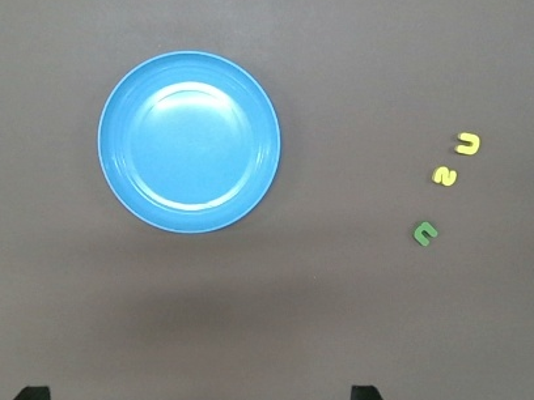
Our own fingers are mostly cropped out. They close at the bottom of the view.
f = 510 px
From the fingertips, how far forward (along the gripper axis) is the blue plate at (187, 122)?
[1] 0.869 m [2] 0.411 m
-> [2]
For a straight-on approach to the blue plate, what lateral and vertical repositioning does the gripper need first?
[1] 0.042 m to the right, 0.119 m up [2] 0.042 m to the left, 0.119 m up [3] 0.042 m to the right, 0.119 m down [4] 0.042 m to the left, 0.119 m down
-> [2]
